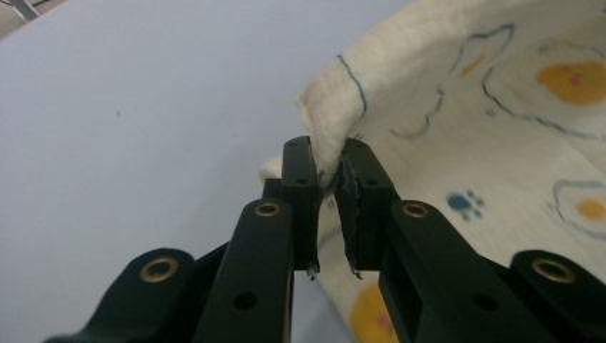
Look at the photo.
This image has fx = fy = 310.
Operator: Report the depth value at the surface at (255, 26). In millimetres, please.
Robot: 216 millimetres
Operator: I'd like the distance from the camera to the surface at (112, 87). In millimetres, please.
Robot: 198 millimetres
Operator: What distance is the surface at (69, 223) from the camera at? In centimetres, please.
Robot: 15.7 centimetres
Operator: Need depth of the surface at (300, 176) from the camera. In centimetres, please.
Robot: 8.7 centimetres
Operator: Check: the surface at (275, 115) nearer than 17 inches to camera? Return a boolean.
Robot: true
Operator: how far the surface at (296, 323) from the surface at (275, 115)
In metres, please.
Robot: 0.110 metres
